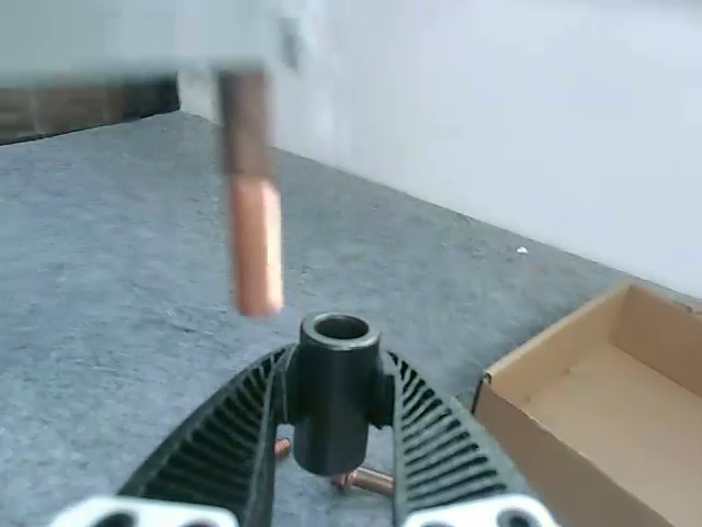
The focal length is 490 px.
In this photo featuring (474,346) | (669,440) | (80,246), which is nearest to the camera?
(669,440)

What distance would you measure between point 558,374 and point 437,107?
0.968ft

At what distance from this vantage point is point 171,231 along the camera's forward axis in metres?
0.44

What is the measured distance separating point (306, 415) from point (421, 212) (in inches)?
16.27

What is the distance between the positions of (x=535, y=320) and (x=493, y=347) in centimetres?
5.3

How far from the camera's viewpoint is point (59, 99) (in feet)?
2.27

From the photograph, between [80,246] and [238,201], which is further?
[80,246]

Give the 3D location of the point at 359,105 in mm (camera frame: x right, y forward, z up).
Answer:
(-5, 551, 176)

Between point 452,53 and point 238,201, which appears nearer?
point 238,201

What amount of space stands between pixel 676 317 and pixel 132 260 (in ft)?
1.27

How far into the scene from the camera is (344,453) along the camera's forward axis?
11.9cm

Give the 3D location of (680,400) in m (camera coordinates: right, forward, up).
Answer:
(0.194, 0.304, -0.084)

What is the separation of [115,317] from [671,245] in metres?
0.43

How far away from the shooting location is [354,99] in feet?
1.81

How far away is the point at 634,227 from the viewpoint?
1.388 feet

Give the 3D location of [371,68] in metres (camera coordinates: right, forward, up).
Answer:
(0.008, 0.524, 0.206)

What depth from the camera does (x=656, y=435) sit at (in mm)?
280

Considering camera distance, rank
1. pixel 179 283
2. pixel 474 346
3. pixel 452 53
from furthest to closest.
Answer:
pixel 452 53 > pixel 179 283 > pixel 474 346

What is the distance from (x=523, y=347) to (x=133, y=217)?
14.26 inches

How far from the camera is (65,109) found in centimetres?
69.8

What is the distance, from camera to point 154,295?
1.164ft

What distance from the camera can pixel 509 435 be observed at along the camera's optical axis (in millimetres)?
235

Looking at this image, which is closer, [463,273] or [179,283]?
[179,283]
